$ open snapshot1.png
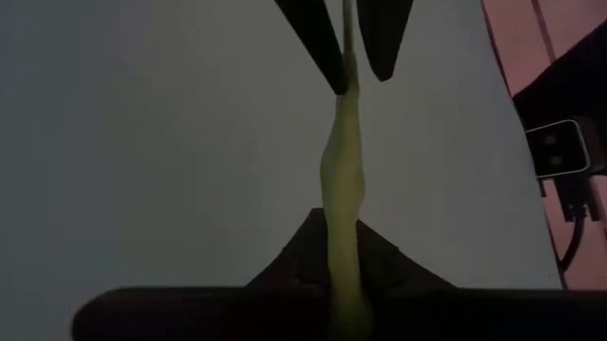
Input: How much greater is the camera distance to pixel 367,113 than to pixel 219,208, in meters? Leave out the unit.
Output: 0.049
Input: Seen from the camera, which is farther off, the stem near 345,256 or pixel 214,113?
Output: pixel 214,113
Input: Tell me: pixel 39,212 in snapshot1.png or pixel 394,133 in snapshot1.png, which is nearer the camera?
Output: pixel 39,212 in snapshot1.png
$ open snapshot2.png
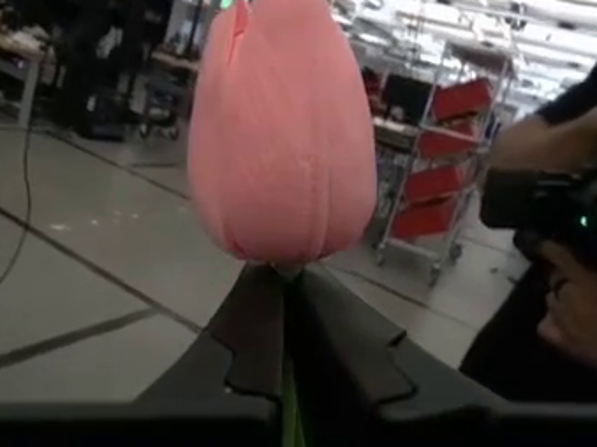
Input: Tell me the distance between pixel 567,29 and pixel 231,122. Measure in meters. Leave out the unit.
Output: 6.034
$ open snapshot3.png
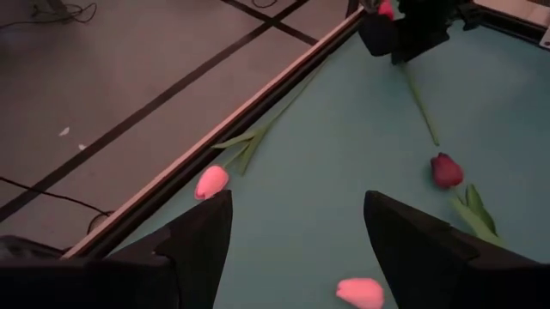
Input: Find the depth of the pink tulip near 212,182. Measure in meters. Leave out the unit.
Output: 0.359
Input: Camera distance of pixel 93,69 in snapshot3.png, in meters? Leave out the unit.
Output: 1.832
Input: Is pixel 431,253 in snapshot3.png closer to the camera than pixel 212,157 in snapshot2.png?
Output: yes
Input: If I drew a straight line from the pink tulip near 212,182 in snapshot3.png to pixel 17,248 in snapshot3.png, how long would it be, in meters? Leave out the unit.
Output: 0.233
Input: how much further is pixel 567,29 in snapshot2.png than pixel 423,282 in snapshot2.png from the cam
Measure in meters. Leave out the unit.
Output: 1.184
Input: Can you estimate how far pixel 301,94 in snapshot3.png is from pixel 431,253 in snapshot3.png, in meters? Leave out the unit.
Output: 0.418
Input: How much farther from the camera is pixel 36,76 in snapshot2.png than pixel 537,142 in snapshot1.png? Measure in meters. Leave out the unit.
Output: 4.805
